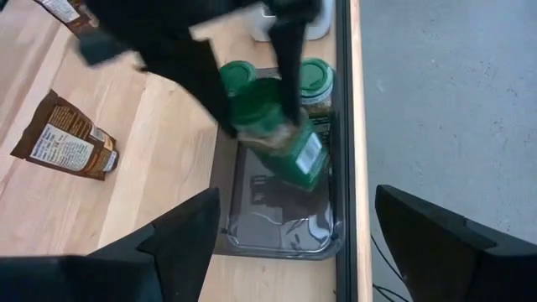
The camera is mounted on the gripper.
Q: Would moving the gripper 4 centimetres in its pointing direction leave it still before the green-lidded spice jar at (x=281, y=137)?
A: Yep.
